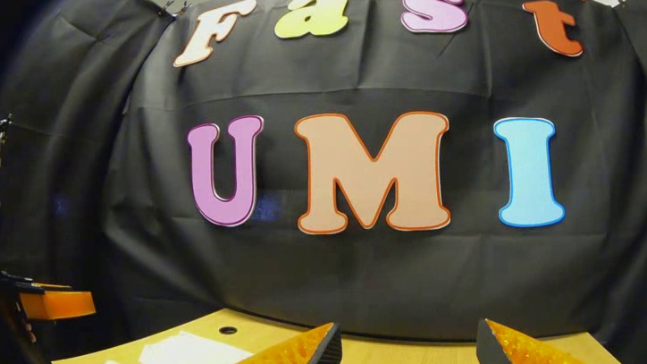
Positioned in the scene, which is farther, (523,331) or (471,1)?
(471,1)

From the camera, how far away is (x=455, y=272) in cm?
54.2

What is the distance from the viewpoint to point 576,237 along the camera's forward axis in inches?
17.41

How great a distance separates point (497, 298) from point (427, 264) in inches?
7.43

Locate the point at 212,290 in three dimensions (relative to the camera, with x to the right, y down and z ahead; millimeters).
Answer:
(-365, 352, 778)

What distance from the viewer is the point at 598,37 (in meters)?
0.467

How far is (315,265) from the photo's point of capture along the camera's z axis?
649 mm

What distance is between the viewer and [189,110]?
78.8 centimetres

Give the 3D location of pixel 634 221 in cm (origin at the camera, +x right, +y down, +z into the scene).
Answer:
(73.9, 9.5, 37.7)

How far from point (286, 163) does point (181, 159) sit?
359 millimetres

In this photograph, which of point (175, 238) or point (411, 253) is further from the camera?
point (175, 238)

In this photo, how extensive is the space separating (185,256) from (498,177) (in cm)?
88.7

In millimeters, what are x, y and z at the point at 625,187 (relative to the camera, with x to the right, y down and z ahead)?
(719, -5, 402)

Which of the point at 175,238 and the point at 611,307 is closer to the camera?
the point at 611,307

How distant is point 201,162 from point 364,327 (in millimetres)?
642

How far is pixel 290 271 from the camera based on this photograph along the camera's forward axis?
0.669 metres

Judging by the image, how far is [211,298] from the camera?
0.790 metres

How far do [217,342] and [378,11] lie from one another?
40.97 inches

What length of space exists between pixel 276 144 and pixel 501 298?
663mm

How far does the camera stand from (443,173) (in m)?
0.572

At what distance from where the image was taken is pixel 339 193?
24.94 inches
